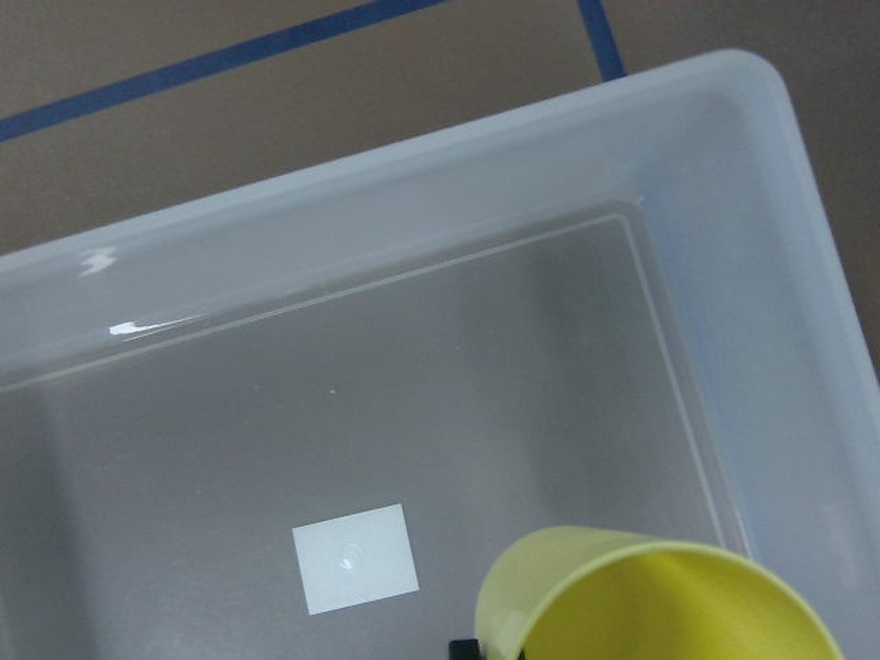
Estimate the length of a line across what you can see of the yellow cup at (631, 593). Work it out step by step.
Actual span ≈ 9.5 cm
Edges: (480, 593), (796, 593)
Apparent span = 796 - 480 = 316 px
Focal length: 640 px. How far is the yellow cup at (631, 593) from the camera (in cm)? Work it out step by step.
Depth = focal length · actual span / apparent span = 640 · 9.5 / 316 = 19.2 cm
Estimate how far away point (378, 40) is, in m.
0.275
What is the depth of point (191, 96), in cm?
27.5
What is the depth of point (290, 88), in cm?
27.4
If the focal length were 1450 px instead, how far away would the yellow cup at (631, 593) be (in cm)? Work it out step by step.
Depth = focal length · actual span / apparent span = 1450 · 9.5 / 316 = 43.6 cm
